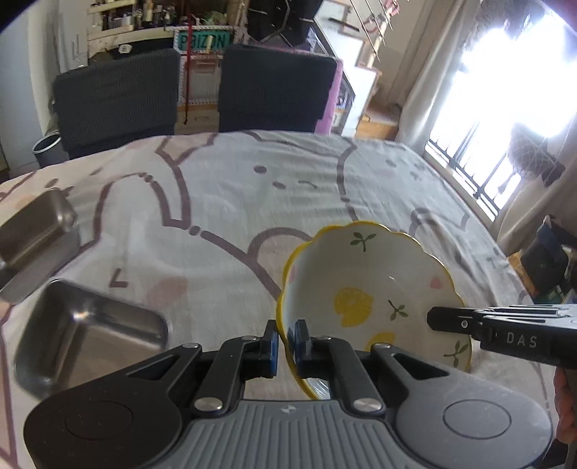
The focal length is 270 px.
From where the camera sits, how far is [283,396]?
0.686 feet

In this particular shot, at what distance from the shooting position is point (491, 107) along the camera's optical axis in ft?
4.927

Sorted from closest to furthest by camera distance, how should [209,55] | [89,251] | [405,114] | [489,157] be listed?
1. [89,251]
2. [209,55]
3. [489,157]
4. [405,114]

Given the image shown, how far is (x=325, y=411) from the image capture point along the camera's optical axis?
2.48 inches

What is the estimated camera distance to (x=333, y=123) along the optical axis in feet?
6.811

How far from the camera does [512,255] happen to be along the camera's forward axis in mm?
1342

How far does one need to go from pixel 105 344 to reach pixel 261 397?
150 mm

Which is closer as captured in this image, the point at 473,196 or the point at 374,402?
the point at 374,402

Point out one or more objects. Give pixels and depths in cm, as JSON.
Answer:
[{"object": "bowl", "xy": [371, 299], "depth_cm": 22.4}]

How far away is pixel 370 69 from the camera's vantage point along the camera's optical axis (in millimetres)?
1691

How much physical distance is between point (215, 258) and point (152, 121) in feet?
2.215

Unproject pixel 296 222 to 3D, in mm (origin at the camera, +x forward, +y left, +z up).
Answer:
(334, -12, 52)

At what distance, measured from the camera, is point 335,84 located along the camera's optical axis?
152.6 cm

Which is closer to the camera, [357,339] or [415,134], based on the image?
[357,339]

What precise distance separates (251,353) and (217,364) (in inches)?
0.91

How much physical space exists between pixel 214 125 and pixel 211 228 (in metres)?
1.805

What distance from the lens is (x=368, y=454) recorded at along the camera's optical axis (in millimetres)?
47

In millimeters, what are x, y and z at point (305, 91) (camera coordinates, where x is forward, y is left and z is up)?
(803, -65, 603)
